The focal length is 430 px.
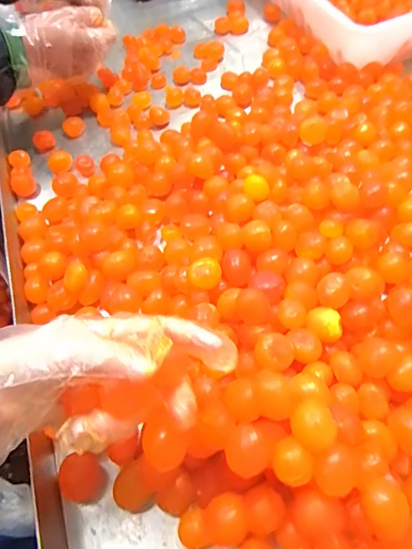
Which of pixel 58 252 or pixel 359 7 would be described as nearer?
pixel 58 252

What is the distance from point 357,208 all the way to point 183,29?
0.460m

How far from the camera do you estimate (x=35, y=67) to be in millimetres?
530

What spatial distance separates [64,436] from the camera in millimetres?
264

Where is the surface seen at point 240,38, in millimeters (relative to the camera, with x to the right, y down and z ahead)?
(60, -410, 684)

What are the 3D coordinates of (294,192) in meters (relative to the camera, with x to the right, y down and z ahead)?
(0.102, -0.095, 0.476)

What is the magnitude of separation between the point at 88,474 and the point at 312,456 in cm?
18.8

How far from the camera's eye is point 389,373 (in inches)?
14.41

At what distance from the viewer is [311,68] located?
58.5 cm

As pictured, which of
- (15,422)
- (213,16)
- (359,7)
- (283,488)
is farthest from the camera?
(213,16)

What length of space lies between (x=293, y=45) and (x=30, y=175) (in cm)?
44.1

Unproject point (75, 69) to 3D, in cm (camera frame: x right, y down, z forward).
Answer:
(-18.0, -28.1, 55.6)

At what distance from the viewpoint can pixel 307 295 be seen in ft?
1.331

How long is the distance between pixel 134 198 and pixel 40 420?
0.903 ft

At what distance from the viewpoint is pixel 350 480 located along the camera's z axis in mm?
318

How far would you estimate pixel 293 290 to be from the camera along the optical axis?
16.02 inches

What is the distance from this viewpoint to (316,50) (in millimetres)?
619

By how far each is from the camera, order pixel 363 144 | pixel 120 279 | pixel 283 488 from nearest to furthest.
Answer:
pixel 283 488 → pixel 120 279 → pixel 363 144

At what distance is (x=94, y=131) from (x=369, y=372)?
1.587 ft

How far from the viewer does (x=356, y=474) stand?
31.9 cm

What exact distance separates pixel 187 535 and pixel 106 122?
505 millimetres

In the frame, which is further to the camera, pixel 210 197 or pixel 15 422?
pixel 210 197
